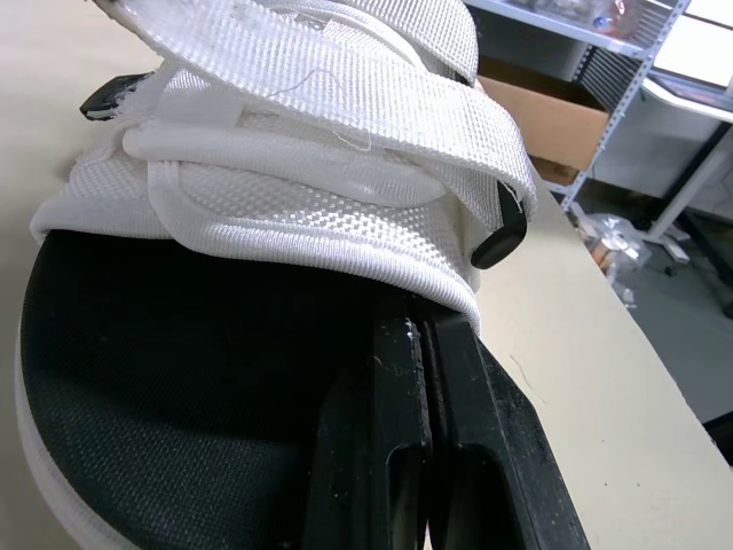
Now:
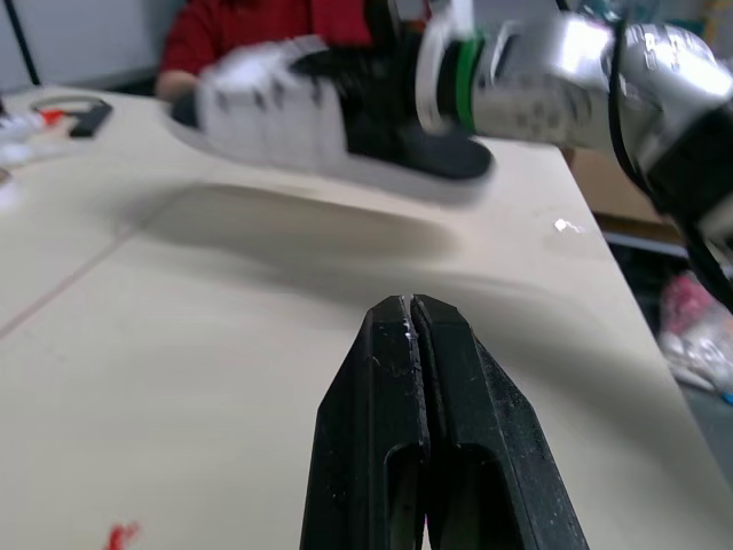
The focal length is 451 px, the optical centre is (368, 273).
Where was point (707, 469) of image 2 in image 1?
[616, 305]
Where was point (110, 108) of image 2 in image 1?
out of view
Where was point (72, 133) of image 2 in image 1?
out of view
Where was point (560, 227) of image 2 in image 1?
hidden
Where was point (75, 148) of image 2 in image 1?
out of view
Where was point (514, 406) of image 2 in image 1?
on the gripper
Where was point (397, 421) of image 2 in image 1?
on the gripper
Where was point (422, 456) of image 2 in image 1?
on the gripper
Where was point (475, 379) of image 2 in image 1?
on the gripper
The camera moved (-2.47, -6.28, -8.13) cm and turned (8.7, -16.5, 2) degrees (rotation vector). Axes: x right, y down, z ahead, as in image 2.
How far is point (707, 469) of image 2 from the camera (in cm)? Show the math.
In image 1: (616, 305)
Lens distortion: small
Without the rotation = (616, 305) rotated by (-8.7, 16.5, -2) degrees = (837, 379)
Shift in x = 837 - 707 = 130 px
Pixels from centre = 837 - 368 = 469 px
Depth = (focal length * move right - pixels from centre * move ahead) / shift = (451 * (-2.47) - 469 * (-8.13)) / 130 = (-1113.97 - (-3812.97)) / 130 = 2699 / 130 = 20.8 cm
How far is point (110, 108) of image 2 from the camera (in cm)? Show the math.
In image 1: out of view, so can't triangulate
Depth ~ 63.4 cm
